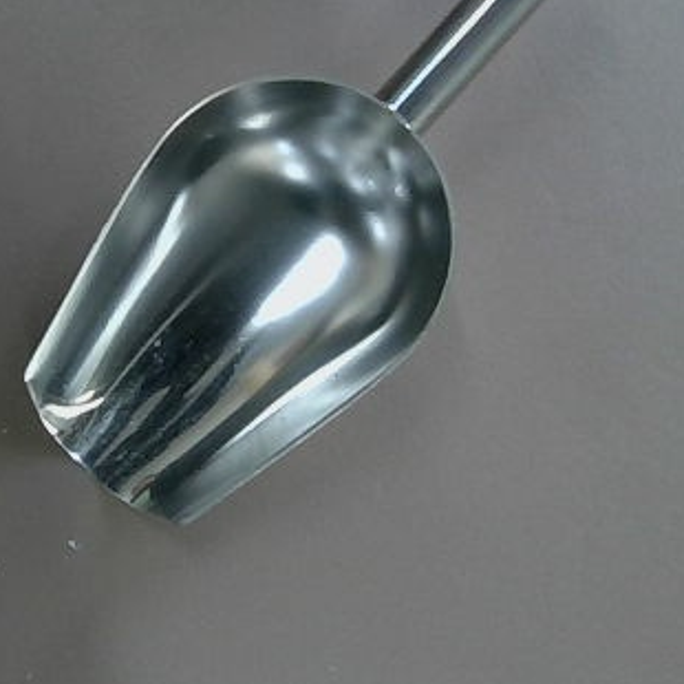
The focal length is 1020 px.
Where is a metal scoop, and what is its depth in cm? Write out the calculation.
Location: (261, 272)
Edge pixels: (227, 90), (448, 232)
Apparent size = √((448 − 227)² + (232 − 90)²) = 263 px
True size ≈ 7.6 cm
Distance from the camera = focal length × true size ÷ apparent size = 1020 × 7.6 ÷ 263 = 29.5 cm
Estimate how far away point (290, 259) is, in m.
0.311
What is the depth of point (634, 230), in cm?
33.6
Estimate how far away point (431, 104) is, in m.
0.296
